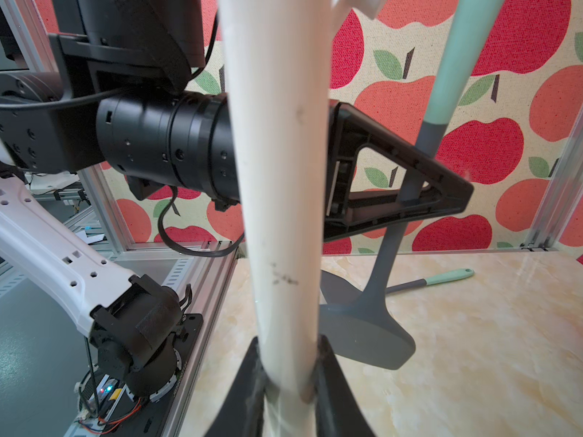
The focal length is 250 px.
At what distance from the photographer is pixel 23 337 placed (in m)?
0.42

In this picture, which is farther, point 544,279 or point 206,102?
point 544,279

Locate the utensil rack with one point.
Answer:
[276,189]

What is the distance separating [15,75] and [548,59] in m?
0.71

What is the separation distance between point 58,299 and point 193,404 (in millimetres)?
204

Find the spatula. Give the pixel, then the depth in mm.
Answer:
[431,136], 106 mm

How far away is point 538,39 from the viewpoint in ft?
1.38

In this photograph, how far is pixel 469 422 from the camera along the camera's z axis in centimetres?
29.9

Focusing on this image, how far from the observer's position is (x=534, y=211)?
57.6 cm

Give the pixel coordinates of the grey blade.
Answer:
[362,333]

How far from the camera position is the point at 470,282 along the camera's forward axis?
0.48m

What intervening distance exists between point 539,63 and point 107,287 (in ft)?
2.46

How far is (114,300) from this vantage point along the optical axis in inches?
10.76

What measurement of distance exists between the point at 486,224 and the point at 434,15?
0.44 metres

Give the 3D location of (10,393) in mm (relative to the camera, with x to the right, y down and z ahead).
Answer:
(-400, 231, 346)

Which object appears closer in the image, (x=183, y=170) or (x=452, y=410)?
(x=183, y=170)

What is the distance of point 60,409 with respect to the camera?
0.33 m

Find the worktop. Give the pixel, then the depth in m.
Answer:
[484,359], 0.358 m

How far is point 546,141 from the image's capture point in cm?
50.2

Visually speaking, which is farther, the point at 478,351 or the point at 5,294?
the point at 5,294

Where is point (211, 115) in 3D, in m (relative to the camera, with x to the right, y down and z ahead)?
(-0.036, -0.043, 0.106)
